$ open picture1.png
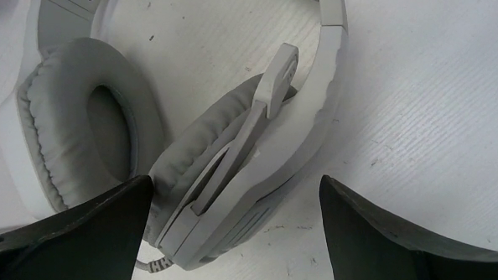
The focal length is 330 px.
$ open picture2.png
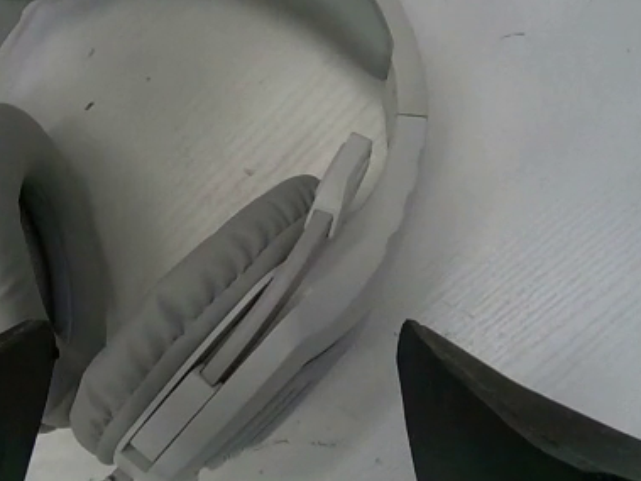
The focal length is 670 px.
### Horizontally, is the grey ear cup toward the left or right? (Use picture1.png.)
left

